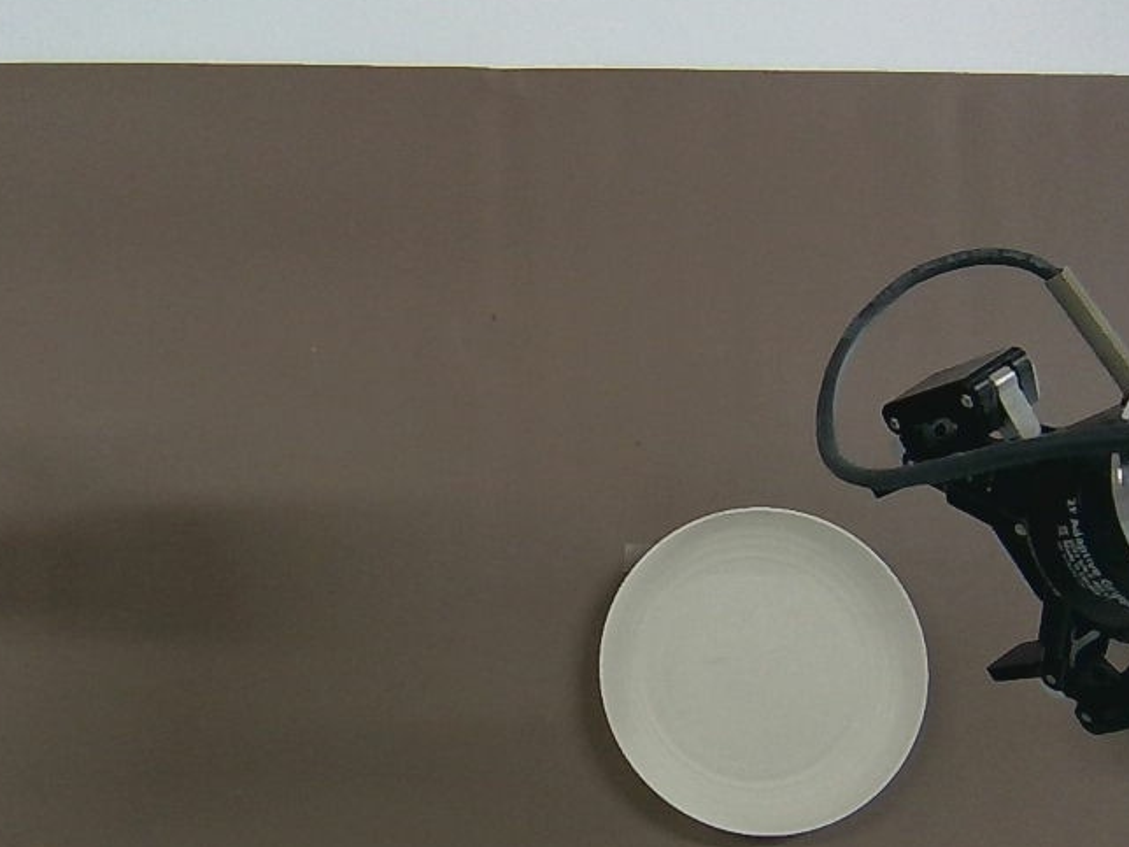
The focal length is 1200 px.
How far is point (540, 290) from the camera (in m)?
0.883
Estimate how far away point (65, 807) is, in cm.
84.2
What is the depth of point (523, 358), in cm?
87.8
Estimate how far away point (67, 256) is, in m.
0.885
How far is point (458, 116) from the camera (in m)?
0.894
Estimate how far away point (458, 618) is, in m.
0.855
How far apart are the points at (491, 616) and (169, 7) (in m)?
0.524
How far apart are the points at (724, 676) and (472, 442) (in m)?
0.246
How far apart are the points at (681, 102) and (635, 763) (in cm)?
48.7
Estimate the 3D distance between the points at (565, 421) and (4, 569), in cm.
41.6
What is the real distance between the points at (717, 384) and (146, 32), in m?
0.506
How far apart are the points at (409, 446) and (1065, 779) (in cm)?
52.0
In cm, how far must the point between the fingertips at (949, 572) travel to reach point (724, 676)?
33.5
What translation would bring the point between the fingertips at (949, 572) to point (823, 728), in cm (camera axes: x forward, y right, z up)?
32.2, 3.8, -10.8
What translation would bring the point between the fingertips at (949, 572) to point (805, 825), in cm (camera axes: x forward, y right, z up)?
30.3, 2.1, -17.1
